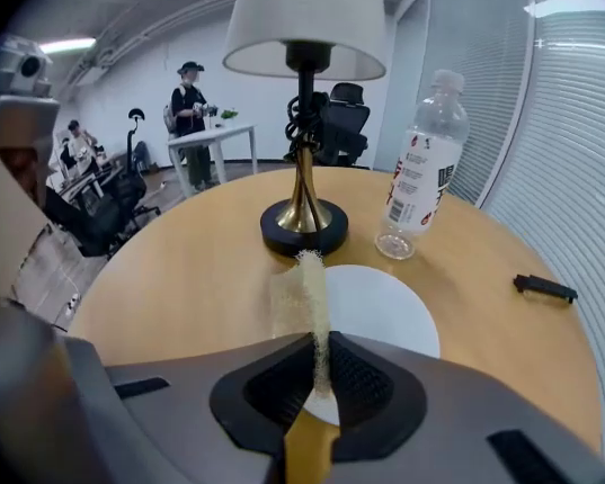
[request] Give me the range from the camera to the spot at x=390, y=199. Measure in centimeters.
[reply] Approximately 19cm.
[request] Could you figure out which of the spot at x=434, y=131 and the spot at x=216, y=214 is farther away?
[reply] The spot at x=216, y=214.
[request] Identify the one closer to the camera: the spot at x=276, y=115 or the spot at x=354, y=241.
[reply] The spot at x=354, y=241.
